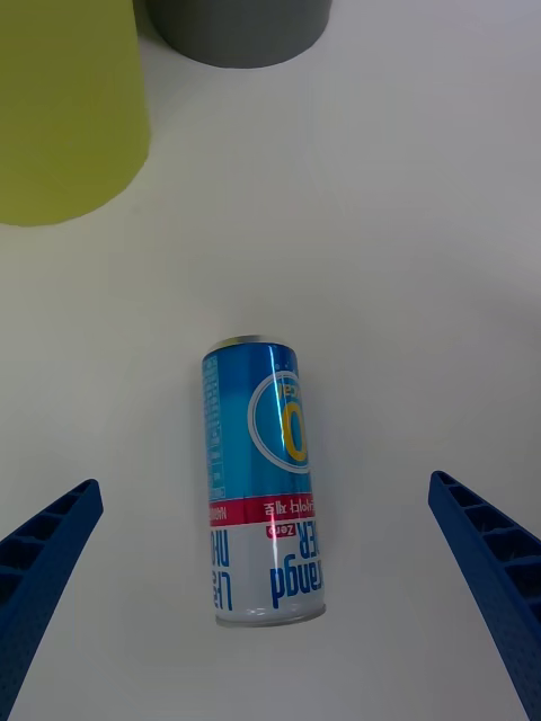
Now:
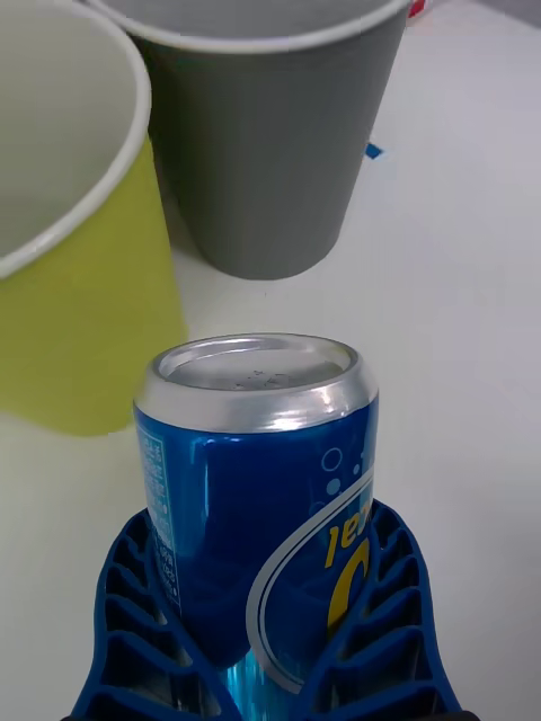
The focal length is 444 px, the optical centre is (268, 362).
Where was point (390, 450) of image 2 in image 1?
[386, 241]
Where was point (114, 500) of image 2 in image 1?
[66, 296]
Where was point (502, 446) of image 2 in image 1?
[508, 236]
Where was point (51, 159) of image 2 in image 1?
out of view
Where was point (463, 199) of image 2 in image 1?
out of view
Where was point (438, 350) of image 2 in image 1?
[438, 145]
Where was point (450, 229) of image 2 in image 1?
[450, 26]
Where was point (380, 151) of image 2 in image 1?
out of view
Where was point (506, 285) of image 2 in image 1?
[512, 82]
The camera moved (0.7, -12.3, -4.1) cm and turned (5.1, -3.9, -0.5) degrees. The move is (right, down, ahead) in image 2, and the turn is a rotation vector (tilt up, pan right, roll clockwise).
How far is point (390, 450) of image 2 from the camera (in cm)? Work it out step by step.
Same point in image 1: (386, 241)
Lens distortion: small
With the camera's turn undone = (386, 241) rotated by (-5.1, 3.9, 0.5) degrees = (417, 282)
Parallax in y = 282 - 450 = -168 px
Pixels from centre = 282 - 362 = -80 px
Depth = (focal length × move down - pixels from centre × move ahead) / parallax = (444 × (-12.3) - (-80) × (-4.1)) / (-168) = (-5461.2 - 328) / (-168) = -5789.2 / (-168) = 34.5 cm
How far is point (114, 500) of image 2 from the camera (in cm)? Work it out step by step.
Same point in image 1: (66, 296)
Lens distortion: small
With the camera's turn undone = (66, 296) rotated by (-5.1, 3.9, 0.5) degrees = (103, 336)
Parallax in y = 336 - 500 = -164 px
Pixels from centre = 336 - 362 = -26 px
Depth = (focal length × move down - pixels from centre × move ahead) / parallax = (444 × (-12.3) - (-26) × (-4.1)) / (-164) = (-5461.2 - 106.6) / (-164) = -5567.8 / (-164) = 34.0 cm
